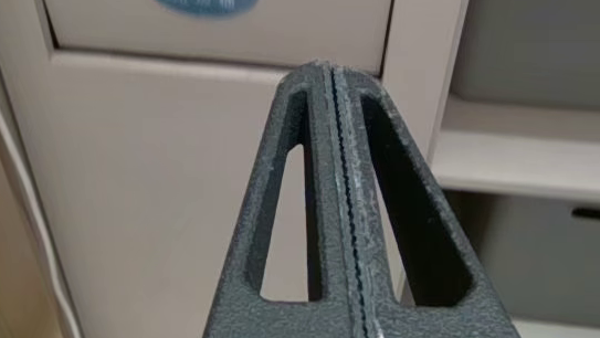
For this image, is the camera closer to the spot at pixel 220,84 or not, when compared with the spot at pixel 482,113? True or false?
True
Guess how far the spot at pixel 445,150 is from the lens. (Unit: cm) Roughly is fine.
The estimated depth of the spot at pixel 445,150 from the camera is 74 cm.
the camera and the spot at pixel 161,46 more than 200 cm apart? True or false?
False
